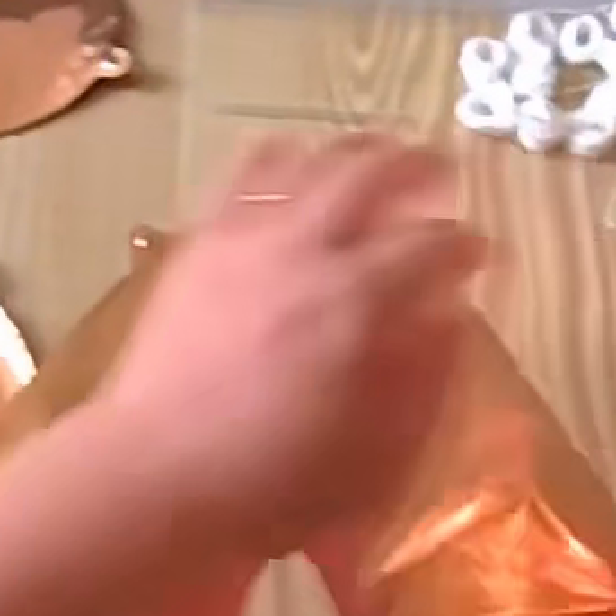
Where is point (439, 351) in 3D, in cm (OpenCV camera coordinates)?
(3.6, 1.1, 35.5)

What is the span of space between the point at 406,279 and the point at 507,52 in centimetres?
22.4

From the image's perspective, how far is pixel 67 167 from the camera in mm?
490

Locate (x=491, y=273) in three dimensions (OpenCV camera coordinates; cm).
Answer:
(6.9, -1.4, 48.7)

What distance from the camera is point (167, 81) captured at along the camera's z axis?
51.2 centimetres

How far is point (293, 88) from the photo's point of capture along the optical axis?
523 mm

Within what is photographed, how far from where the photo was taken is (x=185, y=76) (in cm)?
51.5

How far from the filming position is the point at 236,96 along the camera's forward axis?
1.694ft

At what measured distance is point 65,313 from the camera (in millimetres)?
459

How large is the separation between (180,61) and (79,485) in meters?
0.264

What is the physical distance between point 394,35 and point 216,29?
7.8 centimetres

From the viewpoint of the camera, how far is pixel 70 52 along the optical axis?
510 mm

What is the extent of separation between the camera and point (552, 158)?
51.6 centimetres

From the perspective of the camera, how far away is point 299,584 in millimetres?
419

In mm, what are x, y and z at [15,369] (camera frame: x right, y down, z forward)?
(-104, 22, 434)
